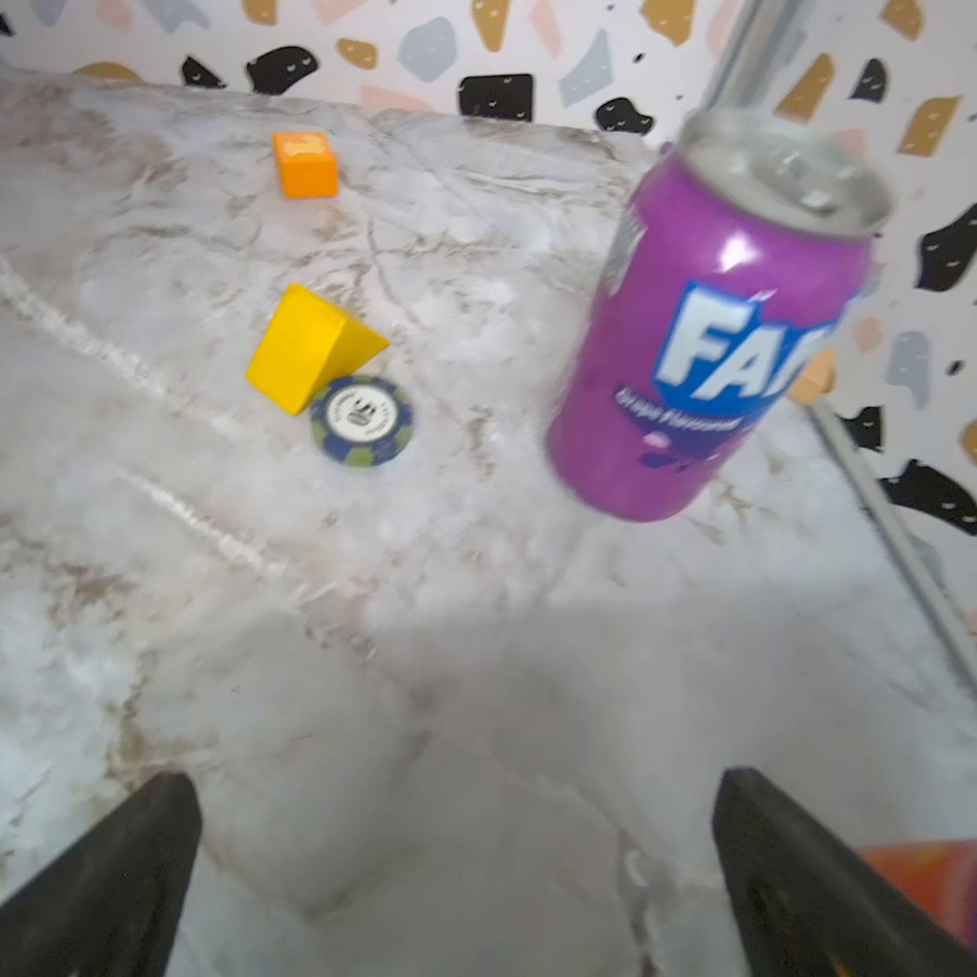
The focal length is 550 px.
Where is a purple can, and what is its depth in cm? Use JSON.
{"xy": [734, 273], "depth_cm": 12.8}
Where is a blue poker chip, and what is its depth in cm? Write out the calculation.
Pixel: (360, 412)
Edges: (311, 421), (413, 421)
Size in pixels = 413 - 311 = 102 px
Real size ≈ 3.9 cm
Depth = focal length × real size / size in pixels = 550 × 3.9 / 102 = 21.0 cm
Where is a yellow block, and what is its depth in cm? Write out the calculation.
Pixel: (317, 348)
Edges: (274, 402), (342, 310)
Size in pixels = √((342 - 274)² + (402 - 310)²) = 114 px
Real size ≈ 4.3 cm
Depth = focal length × real size / size in pixels = 550 × 4.3 / 114 = 20.7 cm
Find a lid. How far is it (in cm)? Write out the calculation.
Pixel: (773, 168)
Edges: (682, 131), (889, 214)
Size in pixels = √((889 - 682)² + (214 - 131)²) = 223 px
Real size ≈ 5.2 cm
Depth = focal length × real size / size in pixels = 550 × 5.2 / 223 = 12.8 cm
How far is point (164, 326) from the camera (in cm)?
23.3
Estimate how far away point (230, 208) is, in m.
0.283
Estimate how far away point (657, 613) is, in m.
0.196
